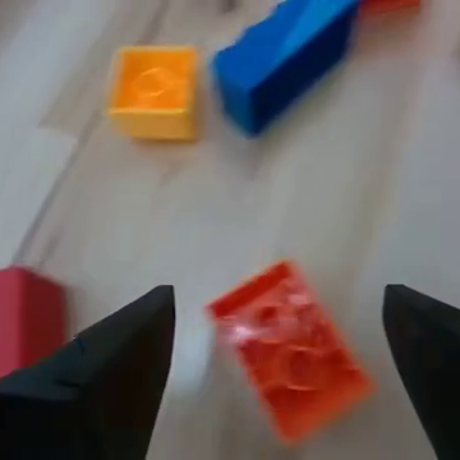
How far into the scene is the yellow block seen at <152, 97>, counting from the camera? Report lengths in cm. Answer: It's 16.5 centimetres away.
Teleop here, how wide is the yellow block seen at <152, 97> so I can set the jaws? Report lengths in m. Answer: The yellow block seen at <152, 97>: about 0.033 metres.
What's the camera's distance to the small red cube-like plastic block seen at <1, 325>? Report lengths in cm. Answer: Roughly 13.1 centimetres from the viewpoint.
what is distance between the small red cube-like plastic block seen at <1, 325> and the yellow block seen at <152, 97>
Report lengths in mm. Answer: Roughly 99 millimetres in a straight line.
